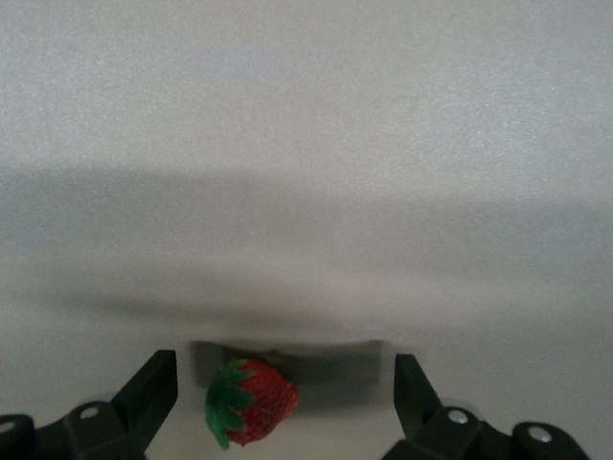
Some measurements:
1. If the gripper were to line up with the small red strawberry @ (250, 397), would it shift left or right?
Left
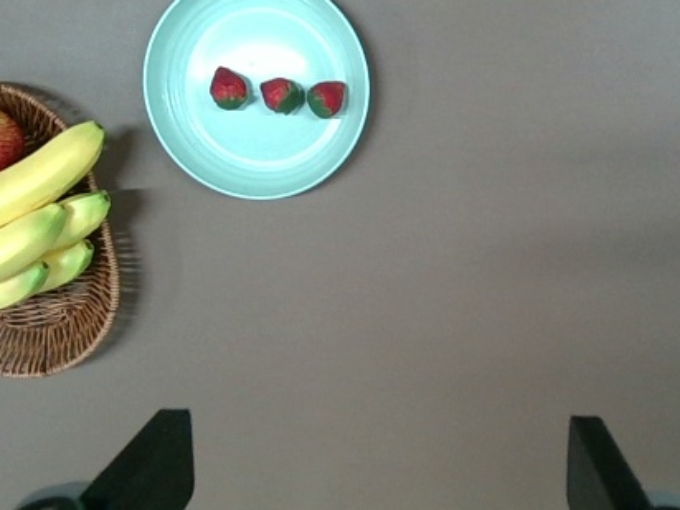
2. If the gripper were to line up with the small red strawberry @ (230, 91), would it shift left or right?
Left
